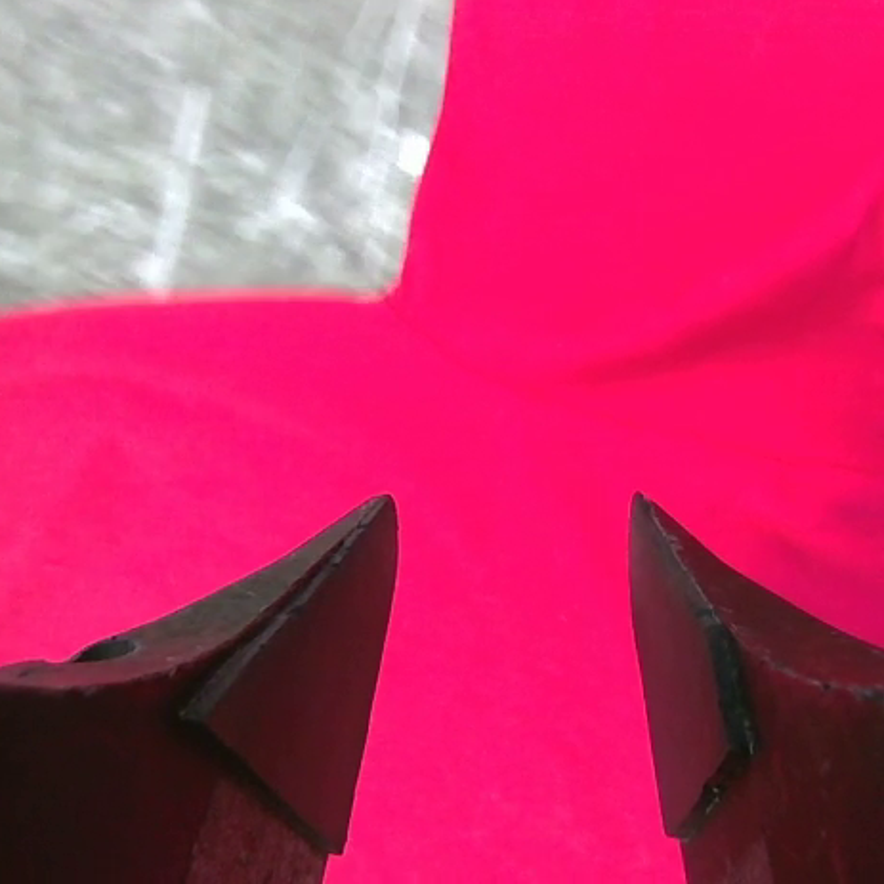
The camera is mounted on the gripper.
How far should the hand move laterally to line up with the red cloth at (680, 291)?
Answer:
Right 5 cm.
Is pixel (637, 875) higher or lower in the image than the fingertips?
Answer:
Lower.
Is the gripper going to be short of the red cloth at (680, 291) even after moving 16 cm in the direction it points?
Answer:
No.
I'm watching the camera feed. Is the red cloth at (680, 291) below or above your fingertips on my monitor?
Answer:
Above.
